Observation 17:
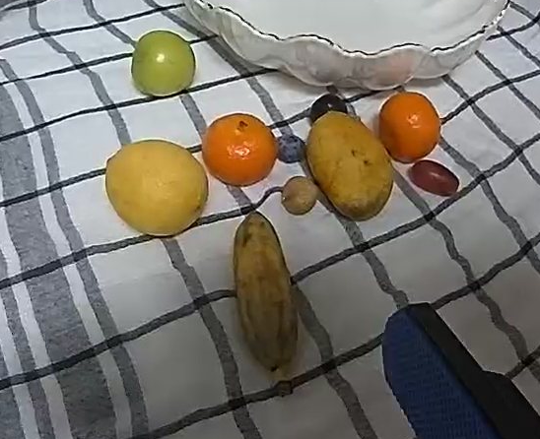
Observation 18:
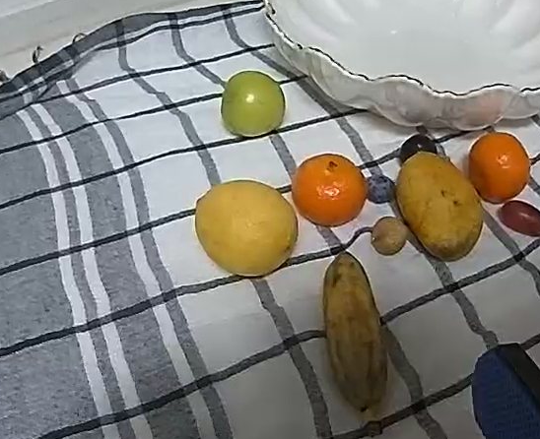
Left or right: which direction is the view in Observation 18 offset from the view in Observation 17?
left
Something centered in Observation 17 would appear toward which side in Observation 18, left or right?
right
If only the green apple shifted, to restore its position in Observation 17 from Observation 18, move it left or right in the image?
left
